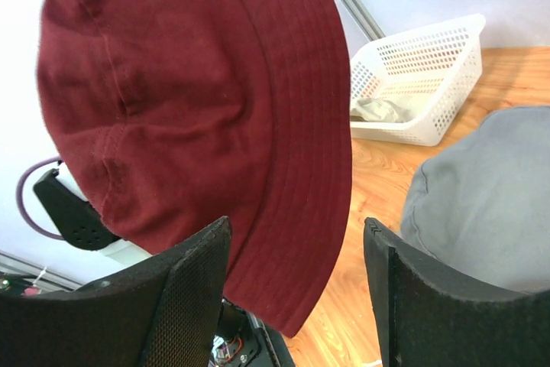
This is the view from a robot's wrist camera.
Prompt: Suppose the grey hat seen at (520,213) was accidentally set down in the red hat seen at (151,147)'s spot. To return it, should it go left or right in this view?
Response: Right.

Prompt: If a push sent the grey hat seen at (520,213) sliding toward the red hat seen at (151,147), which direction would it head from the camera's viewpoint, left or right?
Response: Left.

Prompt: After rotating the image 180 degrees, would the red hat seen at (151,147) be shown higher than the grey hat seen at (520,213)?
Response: No.

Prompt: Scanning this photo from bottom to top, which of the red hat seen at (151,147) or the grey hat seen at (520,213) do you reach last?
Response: The red hat.

